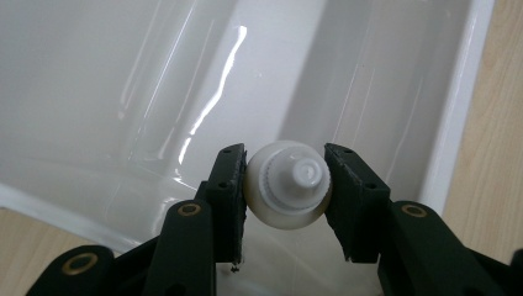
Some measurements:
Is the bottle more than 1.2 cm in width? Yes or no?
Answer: Yes.
